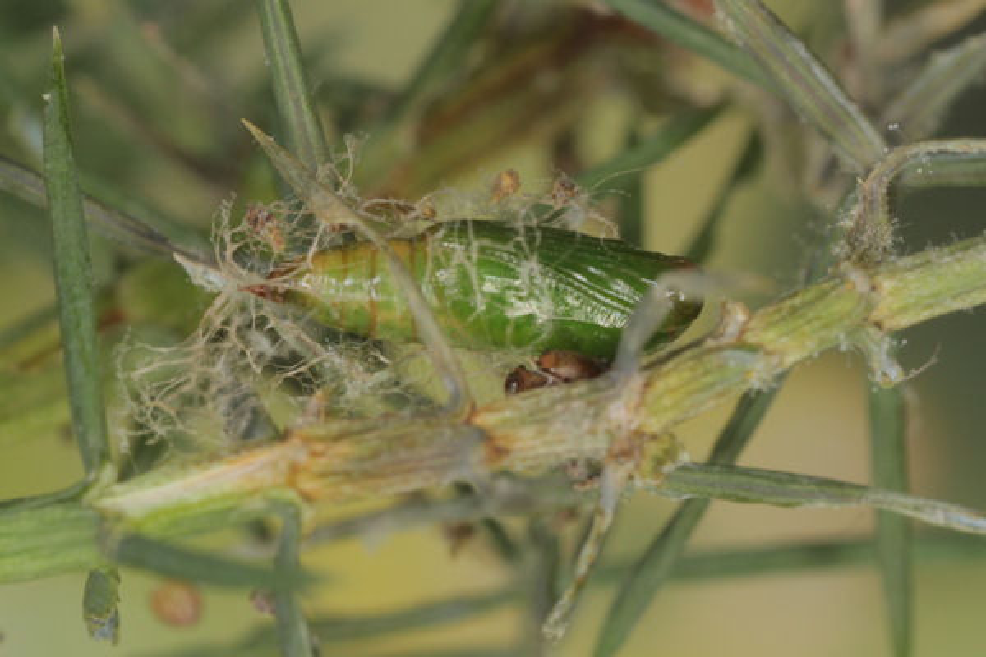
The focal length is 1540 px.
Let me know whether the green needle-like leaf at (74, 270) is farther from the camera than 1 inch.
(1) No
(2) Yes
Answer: 2
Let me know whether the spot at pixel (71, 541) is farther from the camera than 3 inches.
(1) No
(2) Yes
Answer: 1
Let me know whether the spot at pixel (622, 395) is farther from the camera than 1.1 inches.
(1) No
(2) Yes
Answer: 2
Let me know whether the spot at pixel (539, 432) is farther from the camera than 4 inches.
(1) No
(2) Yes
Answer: 1
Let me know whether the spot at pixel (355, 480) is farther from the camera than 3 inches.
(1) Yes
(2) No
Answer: 2
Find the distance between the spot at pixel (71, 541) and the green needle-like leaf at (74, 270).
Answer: 0.7 centimetres
